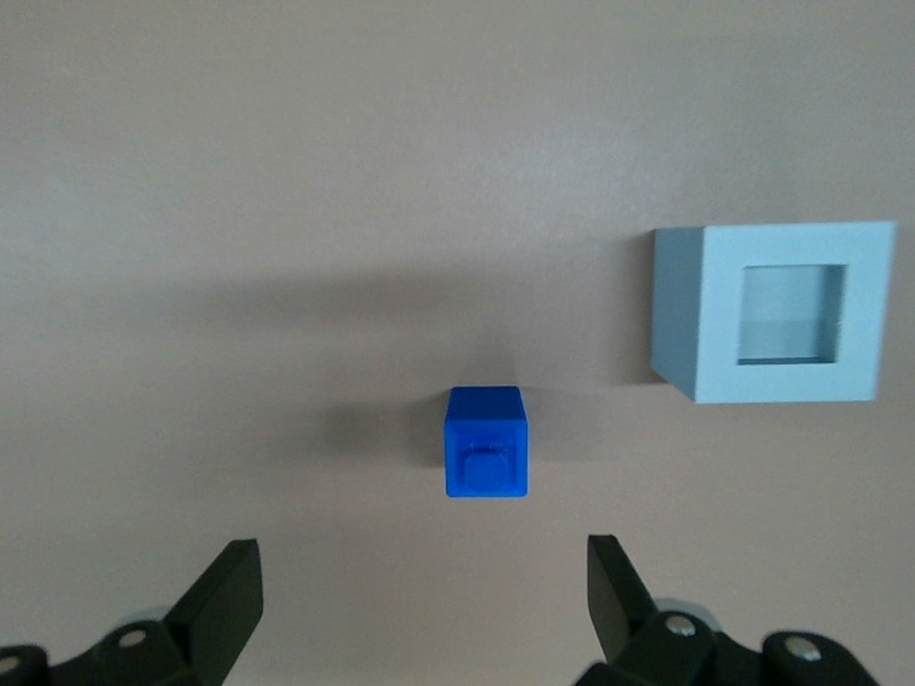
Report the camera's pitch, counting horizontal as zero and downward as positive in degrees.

79 deg

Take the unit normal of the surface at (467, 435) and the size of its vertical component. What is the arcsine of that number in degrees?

78 deg

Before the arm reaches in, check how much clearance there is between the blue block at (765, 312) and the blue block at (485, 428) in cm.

8.2 cm

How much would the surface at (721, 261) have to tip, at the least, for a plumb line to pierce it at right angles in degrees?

4 deg

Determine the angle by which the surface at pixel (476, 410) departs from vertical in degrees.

0 deg

